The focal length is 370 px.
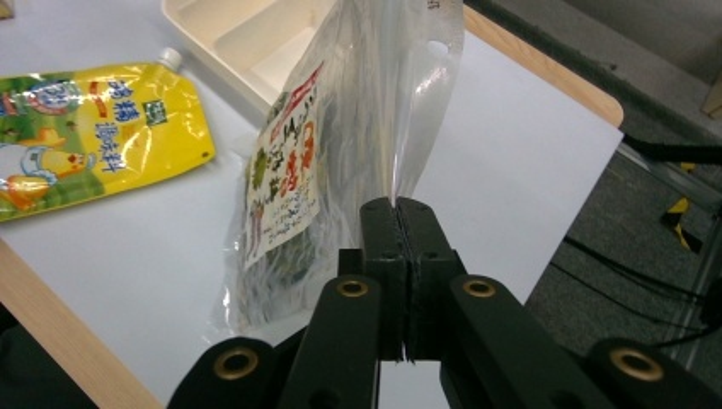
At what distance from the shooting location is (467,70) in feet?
1.409

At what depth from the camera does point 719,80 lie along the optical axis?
128.5 cm

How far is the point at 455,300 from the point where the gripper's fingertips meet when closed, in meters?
0.045

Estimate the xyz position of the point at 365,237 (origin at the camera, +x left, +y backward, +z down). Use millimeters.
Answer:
(-1, -90, 8)

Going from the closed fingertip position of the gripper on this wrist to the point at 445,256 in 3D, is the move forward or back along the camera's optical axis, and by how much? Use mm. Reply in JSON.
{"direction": "back", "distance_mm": 31}

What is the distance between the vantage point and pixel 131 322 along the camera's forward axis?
296 millimetres

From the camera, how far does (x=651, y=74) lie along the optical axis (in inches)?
50.60

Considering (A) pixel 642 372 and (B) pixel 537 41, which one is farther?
(B) pixel 537 41

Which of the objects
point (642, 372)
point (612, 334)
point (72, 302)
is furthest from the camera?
point (612, 334)

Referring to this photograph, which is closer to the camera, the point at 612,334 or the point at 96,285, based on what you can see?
the point at 96,285

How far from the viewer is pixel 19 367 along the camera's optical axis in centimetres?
33.9

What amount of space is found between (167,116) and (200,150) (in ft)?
0.174

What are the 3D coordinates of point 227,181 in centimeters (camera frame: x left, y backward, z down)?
(12.5, -35.0, -2.3)

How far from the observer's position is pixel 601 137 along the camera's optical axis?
41.0 centimetres

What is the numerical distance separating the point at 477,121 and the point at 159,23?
1.231 ft

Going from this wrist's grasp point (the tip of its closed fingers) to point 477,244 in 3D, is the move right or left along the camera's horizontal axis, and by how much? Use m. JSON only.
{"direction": "right", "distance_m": 0.103}

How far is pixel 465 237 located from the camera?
35.0 cm

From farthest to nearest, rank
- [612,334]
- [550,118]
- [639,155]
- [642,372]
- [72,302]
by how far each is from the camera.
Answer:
[639,155] → [612,334] → [550,118] → [72,302] → [642,372]

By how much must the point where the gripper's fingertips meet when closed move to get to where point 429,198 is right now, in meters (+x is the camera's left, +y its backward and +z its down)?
(-0.060, -0.250, -0.015)

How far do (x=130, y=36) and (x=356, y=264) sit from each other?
452 millimetres

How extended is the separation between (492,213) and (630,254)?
3.199ft

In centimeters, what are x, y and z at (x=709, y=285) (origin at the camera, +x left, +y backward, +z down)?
(-98.8, -103.7, 22.6)

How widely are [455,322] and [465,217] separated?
0.990 ft

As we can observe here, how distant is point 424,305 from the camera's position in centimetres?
8.1

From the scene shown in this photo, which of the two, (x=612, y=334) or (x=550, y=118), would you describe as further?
(x=612, y=334)

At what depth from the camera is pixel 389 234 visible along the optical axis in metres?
0.091

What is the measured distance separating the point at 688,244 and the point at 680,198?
0.156 metres
